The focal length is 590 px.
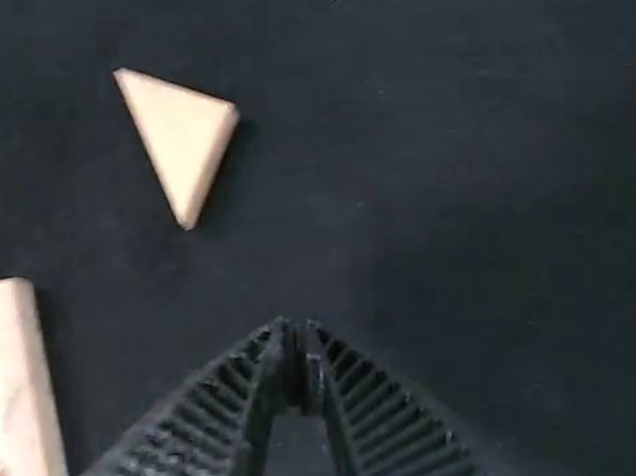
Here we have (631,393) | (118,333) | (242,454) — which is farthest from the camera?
(118,333)

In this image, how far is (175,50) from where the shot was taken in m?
0.181

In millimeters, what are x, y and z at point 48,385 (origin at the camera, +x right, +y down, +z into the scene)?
(-73, 40, 167)

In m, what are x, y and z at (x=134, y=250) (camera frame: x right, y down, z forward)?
(-0.051, 0.004, 0.172)

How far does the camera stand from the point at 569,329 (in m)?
0.151

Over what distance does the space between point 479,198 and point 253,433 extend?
0.302 feet

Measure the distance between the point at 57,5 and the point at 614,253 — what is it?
0.575 ft

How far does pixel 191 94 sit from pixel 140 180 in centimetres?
2.8

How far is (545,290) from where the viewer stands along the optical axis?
15.4 cm

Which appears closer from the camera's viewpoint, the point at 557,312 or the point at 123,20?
the point at 557,312

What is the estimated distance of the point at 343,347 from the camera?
0.402ft

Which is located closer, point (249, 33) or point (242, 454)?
point (242, 454)

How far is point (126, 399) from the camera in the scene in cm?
16.5

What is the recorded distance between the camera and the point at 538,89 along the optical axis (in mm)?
163

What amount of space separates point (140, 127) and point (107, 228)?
0.099 ft

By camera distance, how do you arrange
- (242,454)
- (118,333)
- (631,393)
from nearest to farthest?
(242,454), (631,393), (118,333)

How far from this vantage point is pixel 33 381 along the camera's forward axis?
16.3 centimetres

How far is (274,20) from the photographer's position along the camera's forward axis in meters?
0.178

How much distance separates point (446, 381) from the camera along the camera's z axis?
153 millimetres

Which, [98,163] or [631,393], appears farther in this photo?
[98,163]

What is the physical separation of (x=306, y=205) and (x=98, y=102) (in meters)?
0.068

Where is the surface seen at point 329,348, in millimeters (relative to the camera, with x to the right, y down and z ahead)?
(2, 23, 122)
